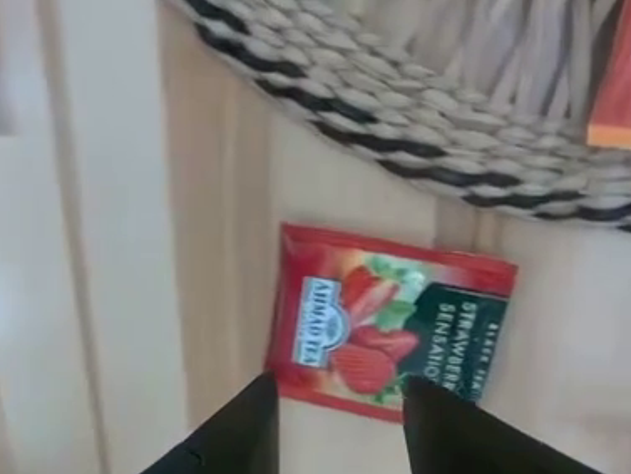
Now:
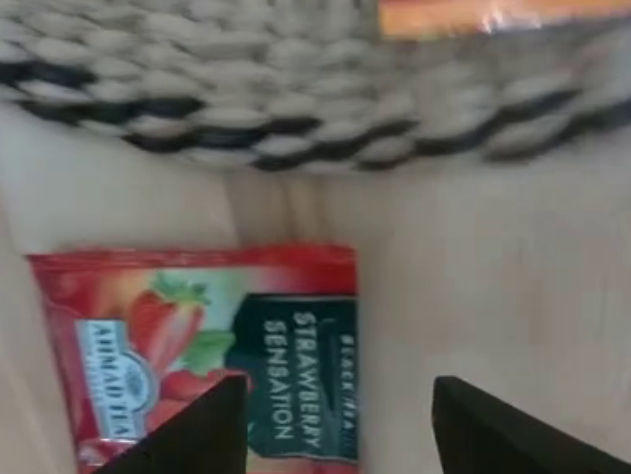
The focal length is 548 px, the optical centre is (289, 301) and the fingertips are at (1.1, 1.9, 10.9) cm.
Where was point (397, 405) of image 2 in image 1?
[514, 378]
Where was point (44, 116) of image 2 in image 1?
[329, 135]
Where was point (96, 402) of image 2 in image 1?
[297, 336]
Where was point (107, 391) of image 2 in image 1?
[310, 329]
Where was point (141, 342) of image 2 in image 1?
[348, 300]
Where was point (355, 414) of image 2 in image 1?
[483, 379]
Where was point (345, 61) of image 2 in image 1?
[550, 148]
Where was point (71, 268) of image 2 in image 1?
[311, 239]
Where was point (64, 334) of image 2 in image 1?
[291, 283]
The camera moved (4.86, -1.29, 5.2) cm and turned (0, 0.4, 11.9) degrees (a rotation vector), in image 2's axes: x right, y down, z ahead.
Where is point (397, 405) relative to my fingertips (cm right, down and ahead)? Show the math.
In image 1: (514, 378)
Lens distortion: small
With the camera's turn undone = (514, 378) rotated by (0, -0.4, -11.9) degrees = (521, 330)
Disparity in x = 521 − 397 = 124 px
Pixels from centre = 521 − 289 = 232 px
Depth = (focal length × move right − pixels from centre × move ahead) ÷ disparity = (548 × 4.86 − 232 × 5.2) ÷ 124 = (2663.28 − 1206.4) ÷ 124 = 1456.88 ÷ 124 = 11.7 cm
Right of the camera = (x − centre x) × depth ÷ focal length = (397 − 289) × 11.7 ÷ 548 = 2.3 cm
Down from the camera = (y − centre y) × depth ÷ focal length = (405 − 301) × 11.7 ÷ 548 = 2.2 cm
Offset = (right, down, depth) − fingertips = (2.3, 2.2, 11.7) − (1.1, 1.9, 10.9) = (1.2, 0.3, 0.8) cm
Would the fingertips close on that exact spot? maybe
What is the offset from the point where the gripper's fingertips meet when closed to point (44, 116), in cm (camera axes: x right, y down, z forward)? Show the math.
In image 1: (329, 135)
Lens distortion: small
With the camera's turn undone = (329, 135) rotated by (0, -0.4, -11.9) degrees = (290, 131)
Disparity in x = 290 − 44 = 246 px
Pixels from centre = 290 − 289 = 1 px
Depth = (focal length × move right − pixels from centre × move ahead) ÷ disparity = (548 × 4.86 − 1 × 5.2) ÷ 246 = (2663.28 − 5.2) ÷ 246 = 2658.08 ÷ 246 = 10.8 cm
Right of the camera = (x − centre x) × depth ÷ focal length = (44 − 289) × 10.8 ÷ 548 = -4.8 cm
Down from the camera = (y − centre y) × depth ÷ focal length = (116 − 301) × 10.8 ÷ 548 = -3.6 cm
Offset = (right, down, depth) − fingertips = (-4.8, -3.6, 10.8) − (1.1, 1.9, 10.9) = (-5.9, -5.5, -0.1) cm
Would the fingertips close on that exact spot? no
